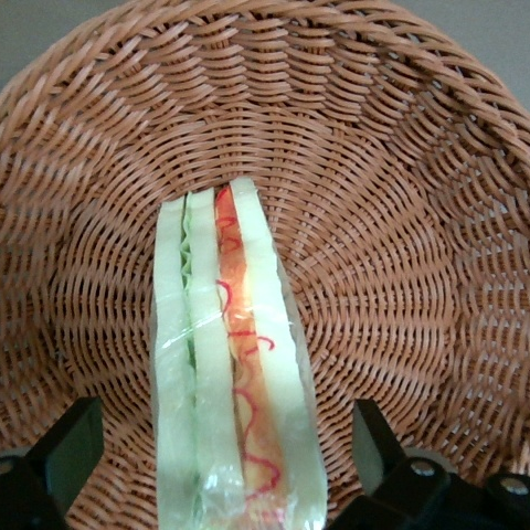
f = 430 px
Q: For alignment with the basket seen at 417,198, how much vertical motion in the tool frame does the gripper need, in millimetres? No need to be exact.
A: Up 79 millimeters
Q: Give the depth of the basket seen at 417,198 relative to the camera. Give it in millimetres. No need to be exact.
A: 221 millimeters
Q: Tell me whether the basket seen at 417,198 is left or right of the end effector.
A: Right
